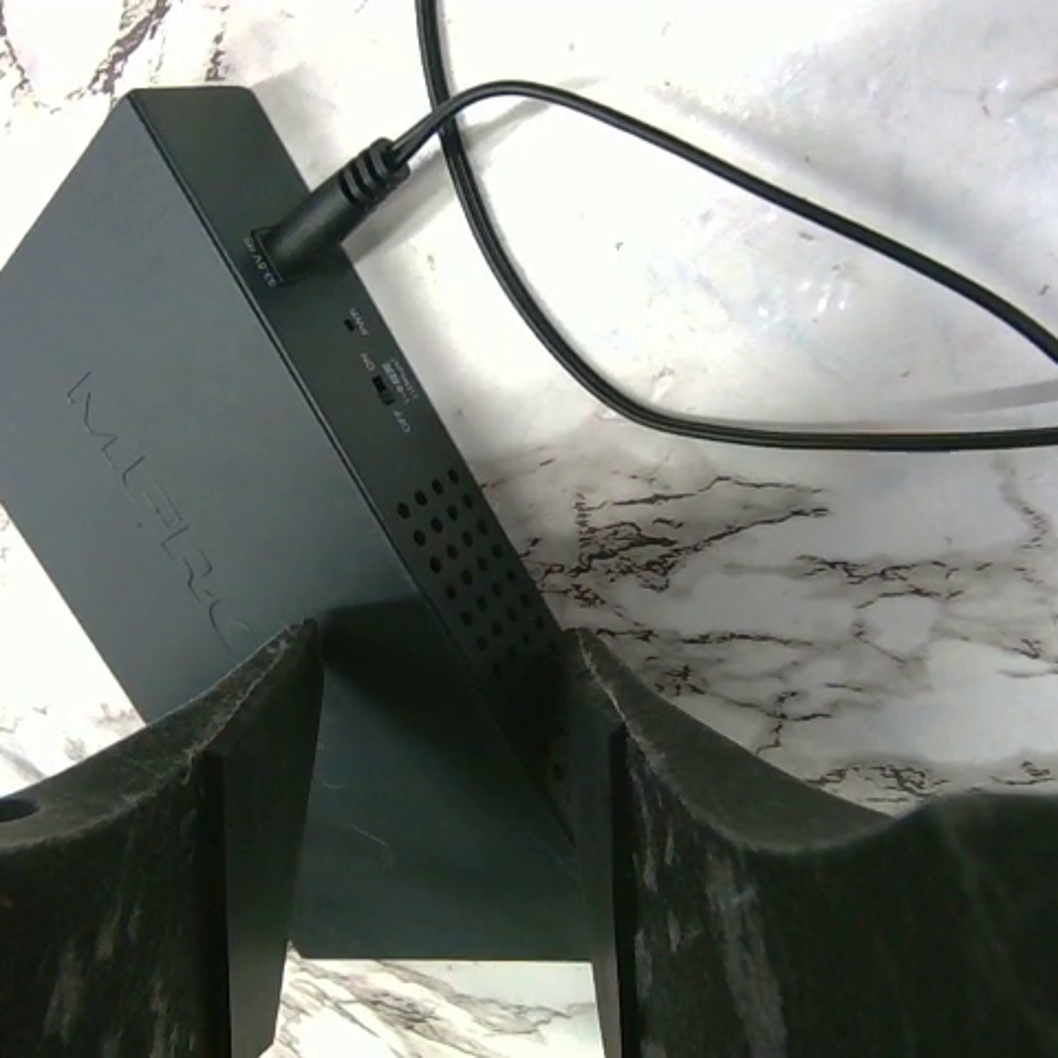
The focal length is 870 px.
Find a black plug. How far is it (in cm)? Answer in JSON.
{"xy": [344, 199], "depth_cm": 12.6}
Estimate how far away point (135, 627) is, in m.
0.177
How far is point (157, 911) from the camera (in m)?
0.073
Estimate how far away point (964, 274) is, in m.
0.101
